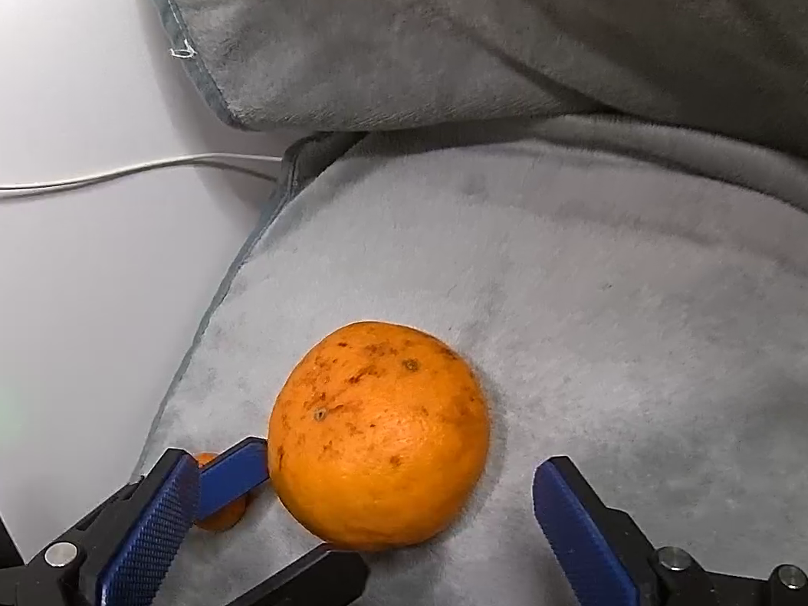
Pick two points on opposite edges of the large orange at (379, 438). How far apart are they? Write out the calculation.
Actual span ≈ 6.6 cm
Opposite edges: (281, 388), (474, 487)
Span in pixels = sqrt((474 - 281)^2 + (487 - 388)^2) = 217 px
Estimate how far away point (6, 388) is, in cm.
22.1
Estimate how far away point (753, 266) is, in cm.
11.1
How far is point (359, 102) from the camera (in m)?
0.204
